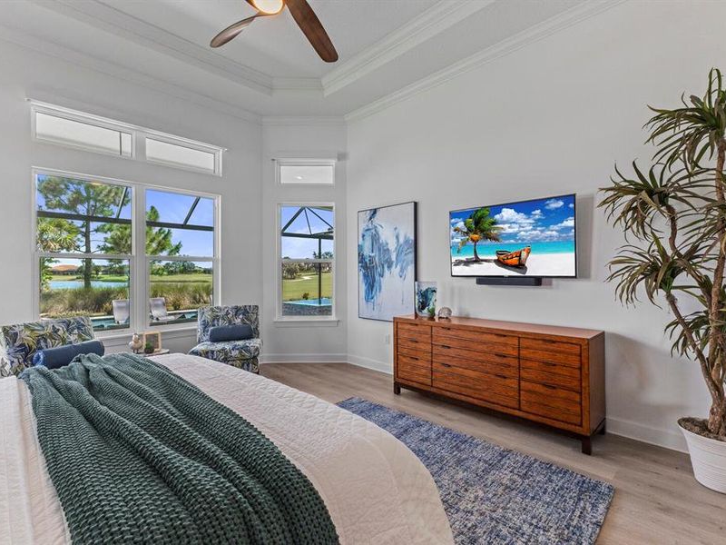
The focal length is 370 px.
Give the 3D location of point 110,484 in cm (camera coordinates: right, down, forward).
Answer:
(-59, 50, 89)

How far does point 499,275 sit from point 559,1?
2.19 meters

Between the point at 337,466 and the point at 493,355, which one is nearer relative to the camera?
the point at 337,466

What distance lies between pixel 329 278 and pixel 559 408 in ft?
10.6

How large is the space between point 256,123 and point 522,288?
12.9 feet

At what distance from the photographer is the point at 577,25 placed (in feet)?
9.52

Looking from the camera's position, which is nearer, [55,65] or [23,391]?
[23,391]

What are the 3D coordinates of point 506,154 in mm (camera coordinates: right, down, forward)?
(1328, -1081, 3352)

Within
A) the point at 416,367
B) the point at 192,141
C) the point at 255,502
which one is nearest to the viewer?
the point at 255,502

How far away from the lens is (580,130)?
289 centimetres

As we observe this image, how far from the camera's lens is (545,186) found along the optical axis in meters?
3.09

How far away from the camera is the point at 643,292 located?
2.59m

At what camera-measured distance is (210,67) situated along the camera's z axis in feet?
12.8

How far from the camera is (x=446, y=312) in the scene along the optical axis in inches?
137

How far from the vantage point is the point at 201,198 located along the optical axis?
457 centimetres

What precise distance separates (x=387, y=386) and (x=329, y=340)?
51.6 inches

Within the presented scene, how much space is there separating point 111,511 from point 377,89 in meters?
4.35

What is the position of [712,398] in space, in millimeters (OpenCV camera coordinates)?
(2002, 719, 2044)

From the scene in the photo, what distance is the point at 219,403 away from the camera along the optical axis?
1.39 meters

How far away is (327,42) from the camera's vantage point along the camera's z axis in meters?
2.53

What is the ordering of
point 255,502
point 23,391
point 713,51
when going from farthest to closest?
point 713,51 → point 23,391 → point 255,502

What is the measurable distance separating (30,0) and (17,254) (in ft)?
6.60

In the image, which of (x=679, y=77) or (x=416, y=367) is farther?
(x=416, y=367)
